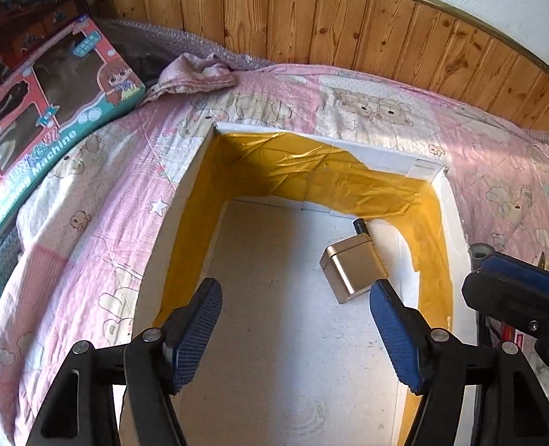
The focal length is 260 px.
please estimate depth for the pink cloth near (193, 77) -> 39.0 cm.
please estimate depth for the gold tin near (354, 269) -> 23.5 cm.
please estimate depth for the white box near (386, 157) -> 21.9 cm.
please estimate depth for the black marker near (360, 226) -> 29.7 cm.
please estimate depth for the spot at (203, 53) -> 44.9 cm.
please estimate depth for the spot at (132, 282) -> 26.8 cm.
